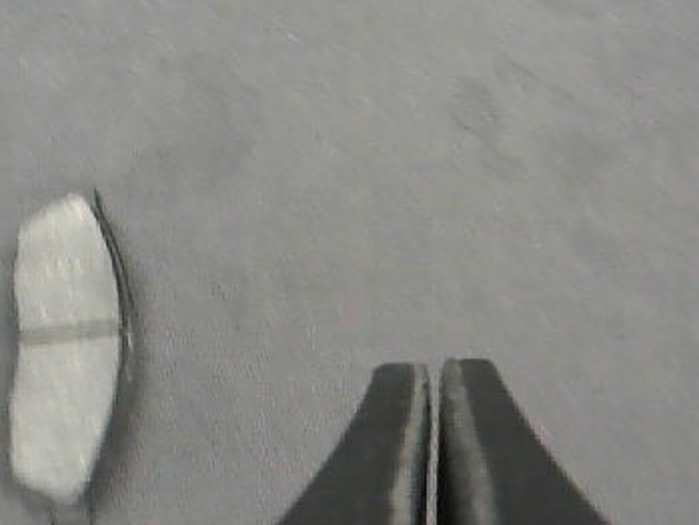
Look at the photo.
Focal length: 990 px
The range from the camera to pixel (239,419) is 0.344 metres.
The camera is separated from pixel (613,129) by 0.375 metres.
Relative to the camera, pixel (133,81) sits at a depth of 0.385 metres.
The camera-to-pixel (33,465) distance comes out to 0.328 metres.
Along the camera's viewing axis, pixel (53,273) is 0.348 metres out.
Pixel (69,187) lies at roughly 0.372 metres from the camera.
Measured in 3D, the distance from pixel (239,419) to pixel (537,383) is 0.103 metres.
